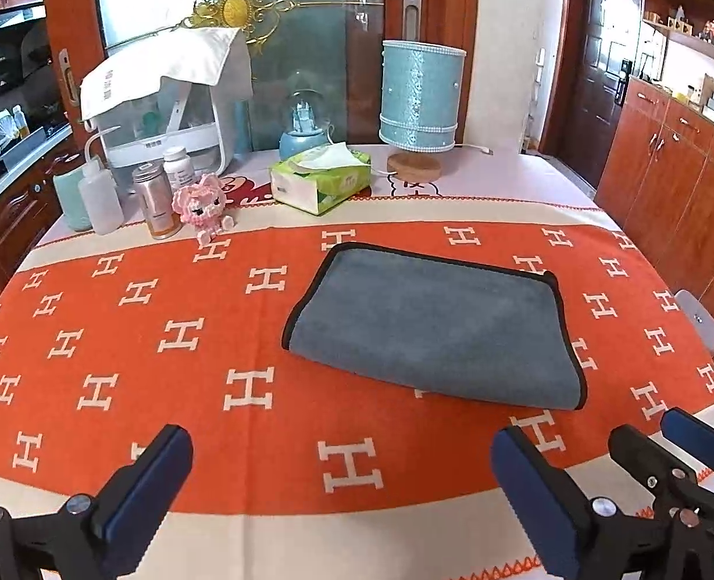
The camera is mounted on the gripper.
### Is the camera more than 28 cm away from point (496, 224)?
Yes.

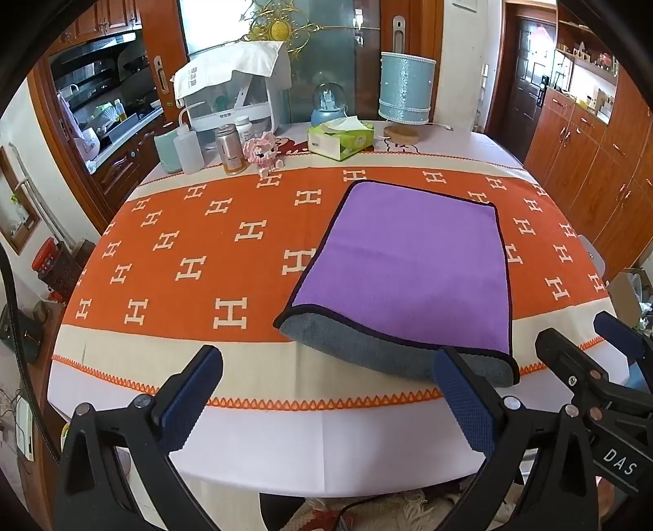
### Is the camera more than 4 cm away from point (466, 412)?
Yes.

